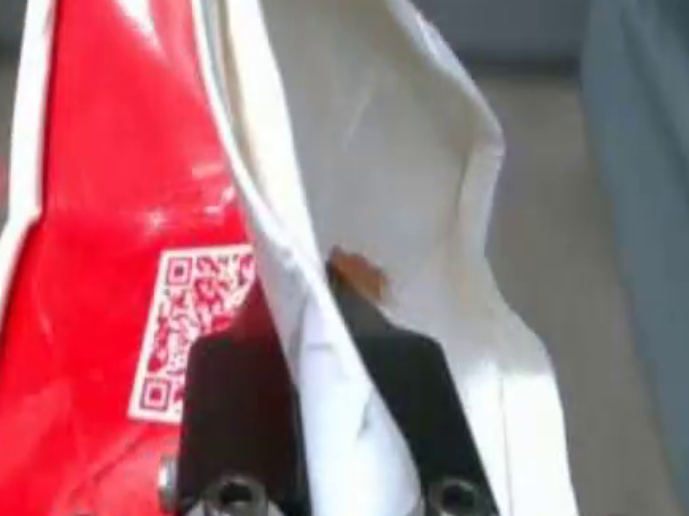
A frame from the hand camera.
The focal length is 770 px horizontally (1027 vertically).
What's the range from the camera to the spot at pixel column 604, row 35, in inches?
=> 38.8 in, roughly.
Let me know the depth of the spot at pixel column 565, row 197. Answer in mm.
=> Depth: 952 mm.
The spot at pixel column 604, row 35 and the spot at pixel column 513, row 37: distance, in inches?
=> Around 8.0 in.
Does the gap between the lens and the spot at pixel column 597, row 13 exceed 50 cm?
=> Yes
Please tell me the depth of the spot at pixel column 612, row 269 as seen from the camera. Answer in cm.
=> Maybe 84.8 cm.
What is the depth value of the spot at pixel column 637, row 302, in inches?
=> Maybe 30.3 in.
